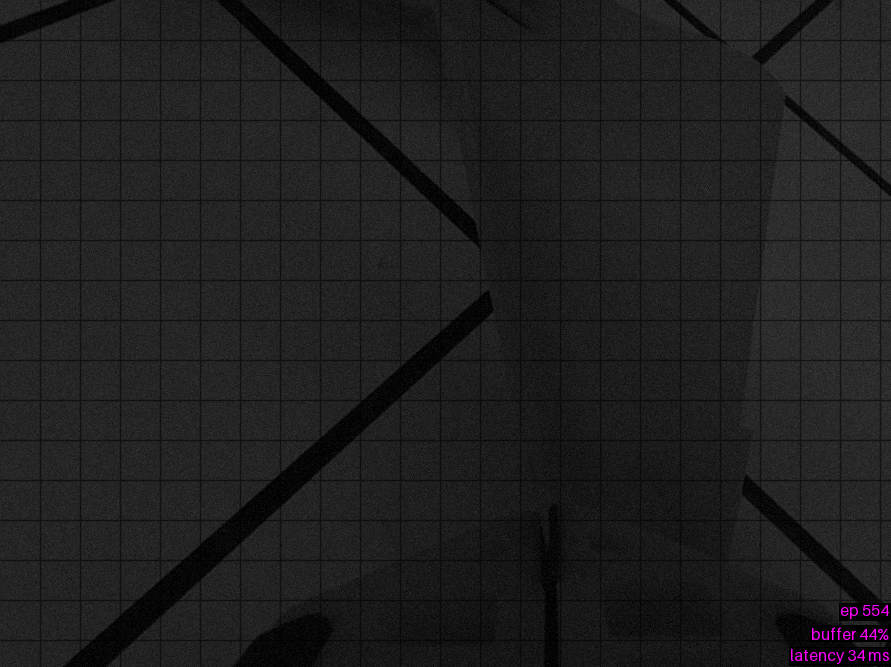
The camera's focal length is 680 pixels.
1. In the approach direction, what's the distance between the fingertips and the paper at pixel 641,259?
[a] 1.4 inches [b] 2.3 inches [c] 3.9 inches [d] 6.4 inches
[b]
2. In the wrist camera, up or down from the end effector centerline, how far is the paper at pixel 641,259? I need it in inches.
Up 0.7 inches
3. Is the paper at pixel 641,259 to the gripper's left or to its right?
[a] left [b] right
[b]
